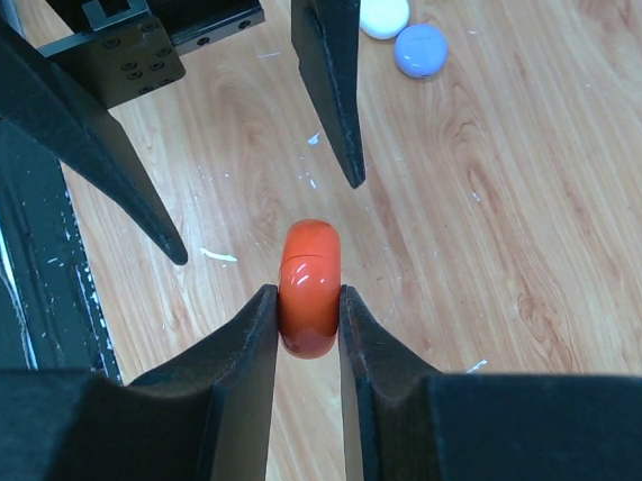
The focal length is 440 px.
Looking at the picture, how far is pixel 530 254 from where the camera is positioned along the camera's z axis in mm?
400

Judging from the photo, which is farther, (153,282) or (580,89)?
(580,89)

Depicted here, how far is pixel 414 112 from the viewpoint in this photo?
0.413m

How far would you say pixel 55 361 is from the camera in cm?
37.5

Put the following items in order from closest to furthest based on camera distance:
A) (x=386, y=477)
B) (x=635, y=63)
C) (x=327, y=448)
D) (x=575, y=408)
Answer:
(x=575, y=408), (x=386, y=477), (x=327, y=448), (x=635, y=63)

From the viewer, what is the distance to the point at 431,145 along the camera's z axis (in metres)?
0.409

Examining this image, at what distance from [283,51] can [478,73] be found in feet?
0.620

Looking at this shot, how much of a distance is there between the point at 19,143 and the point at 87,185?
0.073 meters

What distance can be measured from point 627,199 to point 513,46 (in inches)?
7.27

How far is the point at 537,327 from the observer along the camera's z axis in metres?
0.392

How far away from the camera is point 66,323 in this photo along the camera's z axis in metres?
0.380

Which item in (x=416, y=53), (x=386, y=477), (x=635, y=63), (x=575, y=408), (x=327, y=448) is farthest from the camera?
(x=635, y=63)

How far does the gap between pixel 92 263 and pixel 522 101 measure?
0.427 m

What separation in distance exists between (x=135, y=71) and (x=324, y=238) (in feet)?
0.351

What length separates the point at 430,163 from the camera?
407 millimetres

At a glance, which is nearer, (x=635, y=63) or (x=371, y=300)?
(x=371, y=300)

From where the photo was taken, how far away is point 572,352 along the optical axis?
0.390 metres

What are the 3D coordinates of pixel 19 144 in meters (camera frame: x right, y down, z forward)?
(-0.272, -0.087, 0.395)

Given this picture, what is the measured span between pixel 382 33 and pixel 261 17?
250 millimetres

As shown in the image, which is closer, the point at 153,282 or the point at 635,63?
the point at 153,282

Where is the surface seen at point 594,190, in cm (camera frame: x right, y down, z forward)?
(26.1, -4.8, 40.9)

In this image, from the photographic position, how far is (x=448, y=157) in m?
0.408

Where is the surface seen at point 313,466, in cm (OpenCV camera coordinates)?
(-0.7, 19.4, 37.2)
